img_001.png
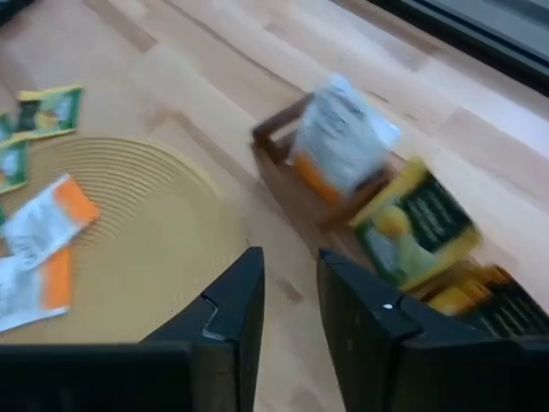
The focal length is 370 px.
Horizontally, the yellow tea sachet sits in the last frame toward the right.
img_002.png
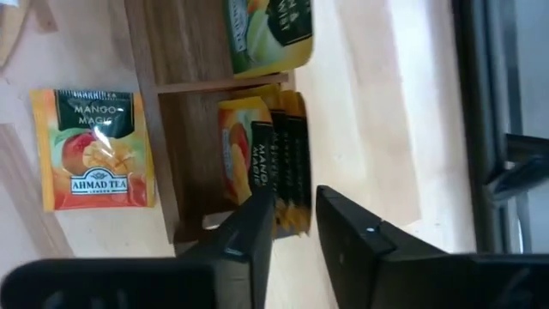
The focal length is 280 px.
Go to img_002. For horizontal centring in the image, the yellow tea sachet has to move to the right.
